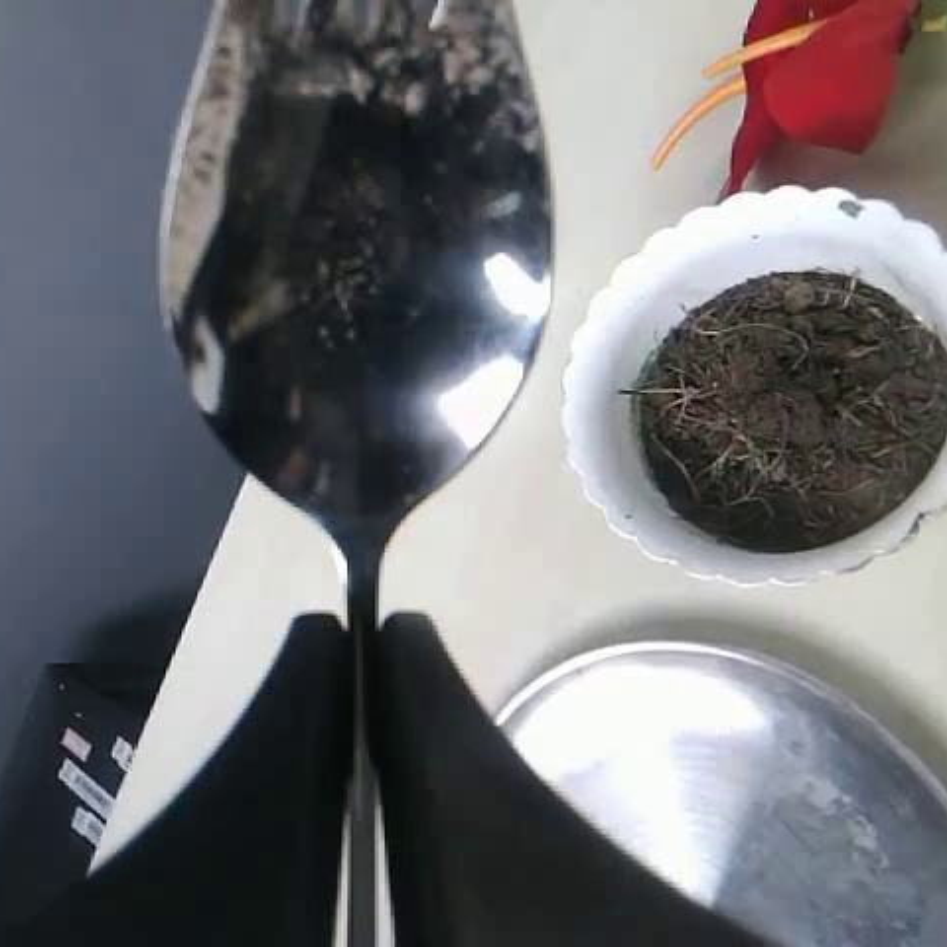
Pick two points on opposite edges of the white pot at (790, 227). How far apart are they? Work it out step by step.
Real span ≈ 12.3 cm
Opposite edges: (774, 192), (774, 582)
Apparent span = 582 − 192 = 390 px
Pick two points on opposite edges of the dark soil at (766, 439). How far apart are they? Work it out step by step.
Real span ≈ 9.3 cm
Opposite edges: (692, 523), (892, 299)
Apparent span = √((892 − 692)² + (523 − 299)²) = 300 px
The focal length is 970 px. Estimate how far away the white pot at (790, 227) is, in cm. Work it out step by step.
Depth = focal length × real span ÷ apparent span = 970 × 12.3 ÷ 390 = 30.6 cm
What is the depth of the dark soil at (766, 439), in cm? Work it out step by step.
Depth = focal length × real span ÷ apparent span = 970 × 9.3 ÷ 300 = 30.1 cm
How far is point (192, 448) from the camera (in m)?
0.919
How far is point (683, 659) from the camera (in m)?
0.364
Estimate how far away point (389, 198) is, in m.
0.104
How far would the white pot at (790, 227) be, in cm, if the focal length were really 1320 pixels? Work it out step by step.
Depth = focal length × real span ÷ apparent span = 1320 × 12.3 ÷ 390 = 41.6 cm
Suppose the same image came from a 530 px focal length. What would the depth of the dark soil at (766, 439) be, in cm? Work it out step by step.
Depth = focal length × real span ÷ apparent span = 530 × 9.3 ÷ 300 = 16.4 cm
